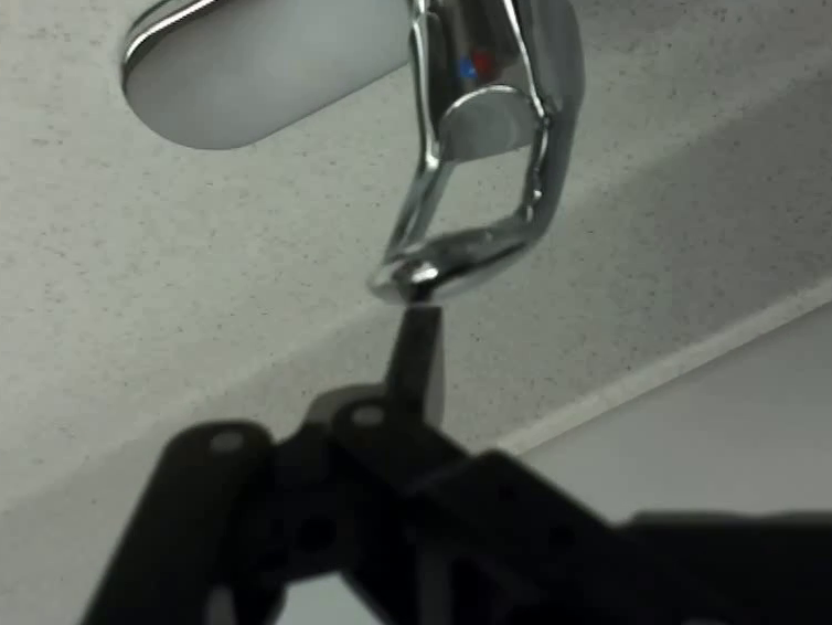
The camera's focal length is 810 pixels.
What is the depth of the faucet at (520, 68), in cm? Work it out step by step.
Real size ≈ 4.5 cm
Edges: (412, 65), (583, 71)
Apparent size = √((583 − 412)² + (71 − 65)²) = 171 px
Depth = focal length × real size ÷ apparent size = 810 × 4.5 ÷ 171 = 21.3 cm
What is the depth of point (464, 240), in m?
0.132
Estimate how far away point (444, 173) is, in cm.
19.2
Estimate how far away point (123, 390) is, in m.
0.386
